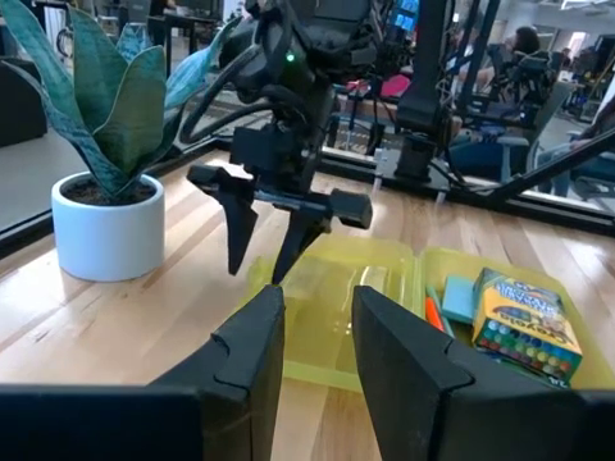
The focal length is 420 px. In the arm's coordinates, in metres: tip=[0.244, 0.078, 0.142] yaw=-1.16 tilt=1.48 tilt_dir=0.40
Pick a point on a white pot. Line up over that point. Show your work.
White pot: pixel (108, 223)
Spot straight below the gripper: below the picture
Gap right in the picture ≈ -0.149 m
Gap up in the picture ≈ 0.220 m
Picture right, in the arm's axes = (cos(yaw), sin(yaw)) = (cos(-1.16), sin(-1.16)) = (0.399, -0.917)
Picture up, in the arm's axes = (-sin(yaw), cos(yaw)) = (0.917, 0.399)
Move = gap right × picture right + gap up × picture up = -0.149 × (0.399, -0.917) + 0.220 × (0.917, 0.399) = (0.142, 0.224) m
Target = tip + move = (0.244, 0.078) + (0.142, 0.224) = (0.386, 0.302) m
Length of the move = √(0.142² + 0.224²) = 0.265 m
Already lined up (within 0.02 m)? 0.265 ≥ 0.02, so no
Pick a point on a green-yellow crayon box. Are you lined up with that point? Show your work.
Green-yellow crayon box: pixel (528, 322)
Spot straight below the gripper: below the picture
Gap right in the picture ≈ 0.186 m
Gap up in the picture ≈ 0.164 m
Picture right, in the arm's axes = (cos(yaw), sin(yaw)) = (cos(-1.16), sin(-1.16)) = (0.399, -0.917)
Picture up, in the arm's axes = (-sin(yaw), cos(yaw)) = (0.917, 0.399)
Move = gap right × picture right + gap up × picture up = 0.186 × (0.399, -0.917) + 0.164 × (0.917, 0.399) = (0.225, -0.105) m
Target = tip + move = (0.244, 0.078) + (0.225, -0.105) = (0.469, -0.027) m
Length of the move = √(0.225² + (-0.105)²) = 0.248 m
Lined up (within 0.02 m)? 0.248 ≥ 0.02, so no
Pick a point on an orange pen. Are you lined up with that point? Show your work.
Orange pen: pixel (434, 311)
Spot straight below the gripper: below the picture
Gap right in the picture ≈ 0.142 m
Gap up in the picture ≈ 0.222 m
Picture right, in the arm's axes = (cos(yaw), sin(yaw)) = (cos(-1.16), sin(-1.16)) = (0.399, -0.917)
Picture up, in the arm's axes = (-sin(yaw), cos(yaw)) = (0.917, 0.399)
Move = gap right × picture right + gap up × picture up = 0.142 × (0.399, -0.917) + 0.222 × (0.917, 0.399) = (0.260, -0.042) m
Target = tip + move = (0.244, 0.078) + (0.260, -0.042) = (0.504, 0.036) m
Length of the move = √(0.260² + (-0.042)²) = 0.263 m
Lined up (within 0.02 m)? 0.263 ≥ 0.02, so no
